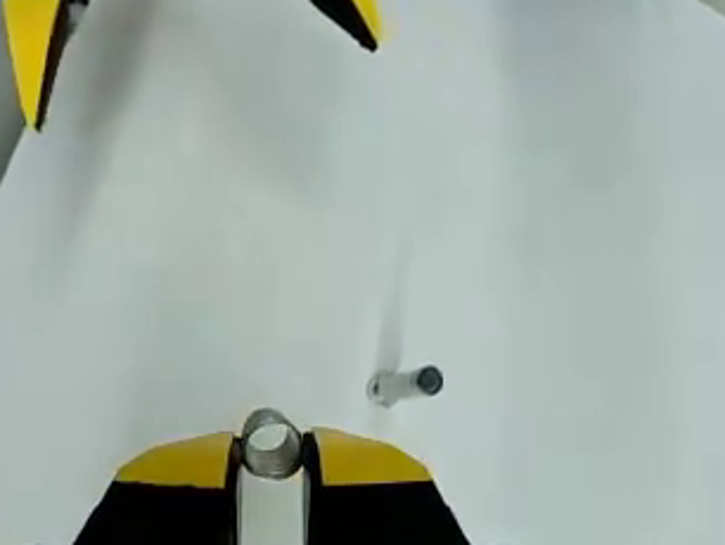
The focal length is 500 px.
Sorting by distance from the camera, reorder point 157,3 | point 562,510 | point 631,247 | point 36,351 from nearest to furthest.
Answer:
point 36,351 → point 562,510 → point 157,3 → point 631,247

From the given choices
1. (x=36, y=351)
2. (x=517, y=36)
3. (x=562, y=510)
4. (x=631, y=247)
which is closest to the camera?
(x=36, y=351)

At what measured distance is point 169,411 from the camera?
0.208 metres

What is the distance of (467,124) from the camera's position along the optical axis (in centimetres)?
29.5

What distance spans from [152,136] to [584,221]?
26.2 centimetres

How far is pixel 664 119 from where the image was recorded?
14.07 inches

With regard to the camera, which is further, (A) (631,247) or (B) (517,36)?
(B) (517,36)

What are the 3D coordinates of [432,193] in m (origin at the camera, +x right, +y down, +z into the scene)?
(0.039, -0.043, 0.274)

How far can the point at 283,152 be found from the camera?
0.258 metres

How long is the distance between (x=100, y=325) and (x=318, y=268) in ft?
0.355

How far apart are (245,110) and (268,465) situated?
203mm

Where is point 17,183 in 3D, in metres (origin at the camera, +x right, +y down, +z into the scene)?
(-0.179, -0.044, 0.215)

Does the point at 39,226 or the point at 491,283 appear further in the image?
the point at 491,283

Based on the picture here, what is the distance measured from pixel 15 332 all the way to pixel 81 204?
0.074 meters

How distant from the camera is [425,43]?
30.9 centimetres

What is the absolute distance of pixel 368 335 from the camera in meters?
0.242

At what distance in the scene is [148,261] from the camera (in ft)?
0.733

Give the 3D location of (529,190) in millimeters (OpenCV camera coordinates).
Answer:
(103, -47, 292)

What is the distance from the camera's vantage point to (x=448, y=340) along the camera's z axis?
0.252 metres

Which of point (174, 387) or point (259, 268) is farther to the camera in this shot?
point (259, 268)

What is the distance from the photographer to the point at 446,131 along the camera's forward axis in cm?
28.9

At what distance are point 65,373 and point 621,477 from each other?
1.012 ft

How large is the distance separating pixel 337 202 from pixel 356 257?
0.030 metres
